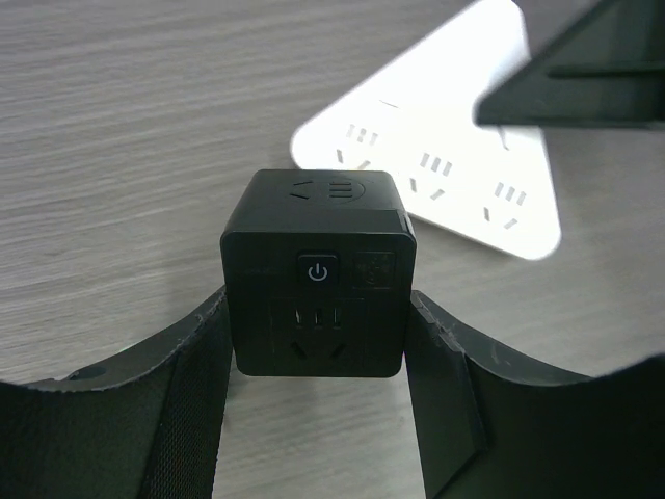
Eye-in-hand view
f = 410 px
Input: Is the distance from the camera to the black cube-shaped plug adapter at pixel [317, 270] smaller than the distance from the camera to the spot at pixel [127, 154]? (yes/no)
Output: yes
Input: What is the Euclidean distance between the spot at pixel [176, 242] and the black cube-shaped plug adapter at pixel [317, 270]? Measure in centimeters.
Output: 14.1
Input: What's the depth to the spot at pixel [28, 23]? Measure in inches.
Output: 10.1
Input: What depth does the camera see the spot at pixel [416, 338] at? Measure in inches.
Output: 5.1
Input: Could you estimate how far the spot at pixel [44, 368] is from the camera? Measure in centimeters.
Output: 21.4
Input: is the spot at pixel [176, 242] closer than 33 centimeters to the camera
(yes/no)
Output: yes
